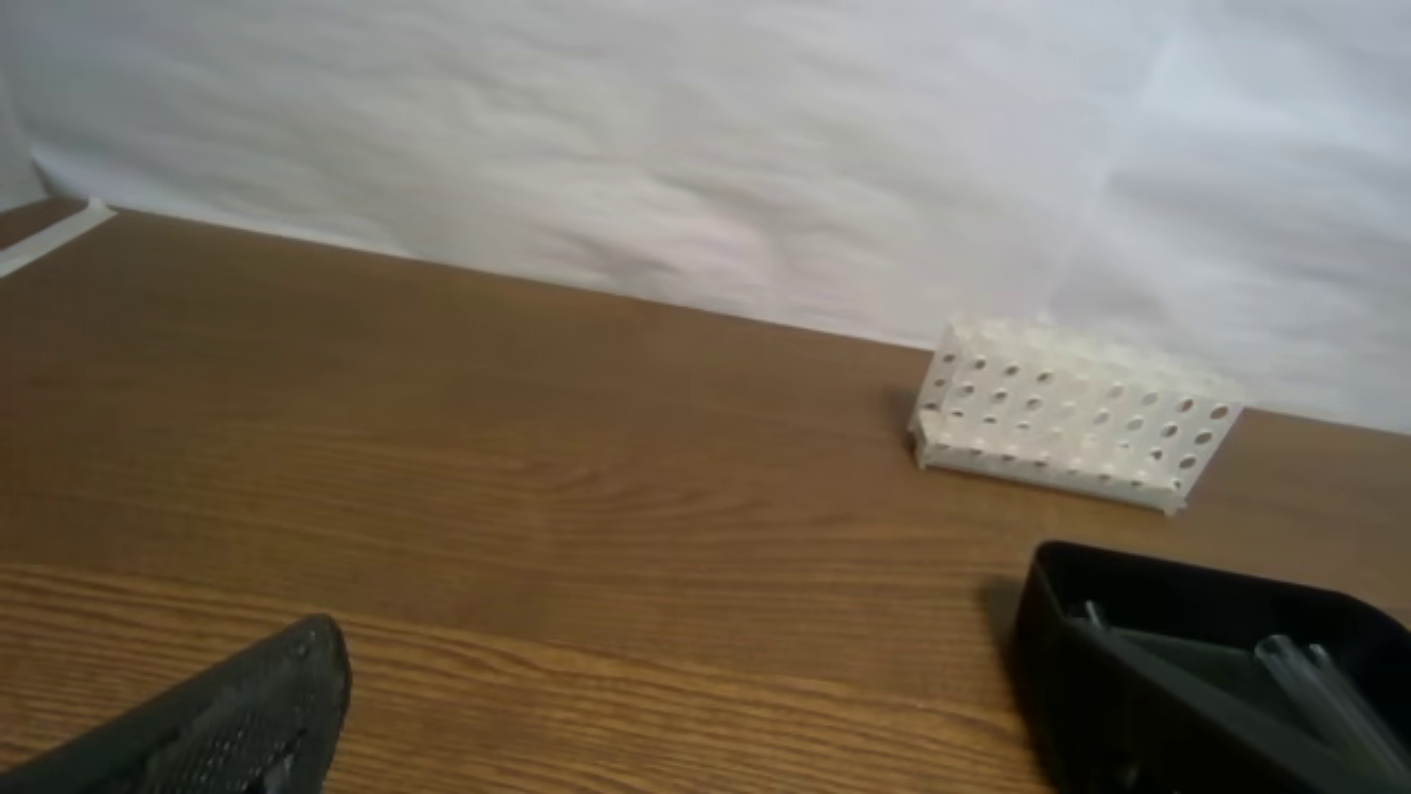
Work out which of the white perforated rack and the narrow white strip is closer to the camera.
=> The white perforated rack sits closer.
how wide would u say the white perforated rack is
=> Maybe 10.2 cm.
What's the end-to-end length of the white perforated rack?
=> About 19.4 cm, I think.
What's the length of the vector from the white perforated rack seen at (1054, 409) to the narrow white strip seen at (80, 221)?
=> About 78.1 cm apart.
